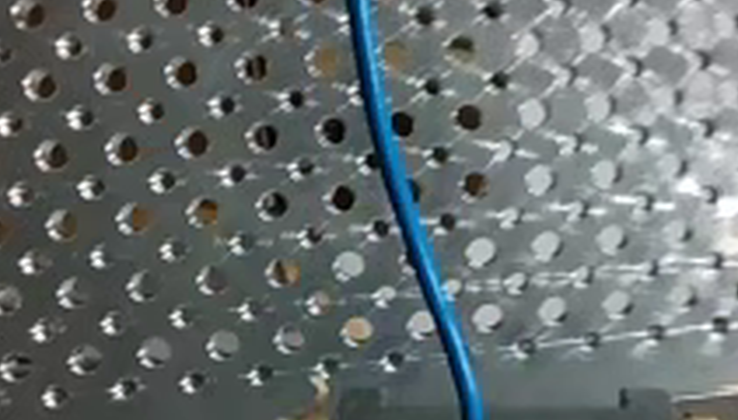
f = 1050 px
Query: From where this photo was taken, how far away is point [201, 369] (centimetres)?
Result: 31.8 centimetres
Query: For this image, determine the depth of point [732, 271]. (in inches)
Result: 12.2 inches
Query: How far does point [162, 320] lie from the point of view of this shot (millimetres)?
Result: 318 millimetres
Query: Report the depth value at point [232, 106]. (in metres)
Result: 0.319 metres
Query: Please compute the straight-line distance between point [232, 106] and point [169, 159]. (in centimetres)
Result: 2.4 centimetres
